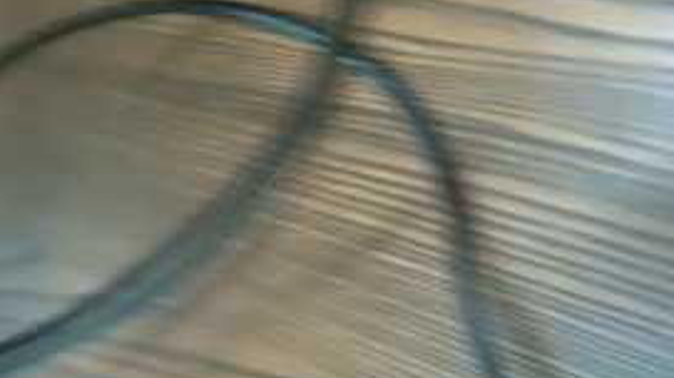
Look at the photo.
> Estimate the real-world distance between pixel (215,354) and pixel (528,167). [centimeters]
14 centimeters.
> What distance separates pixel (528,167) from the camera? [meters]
0.22 meters.
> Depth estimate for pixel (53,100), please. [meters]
0.34 meters.
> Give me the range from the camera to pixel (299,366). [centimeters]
28 centimeters.
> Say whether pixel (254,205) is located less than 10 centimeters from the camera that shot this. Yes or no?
No.
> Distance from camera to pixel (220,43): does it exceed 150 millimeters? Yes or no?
Yes.
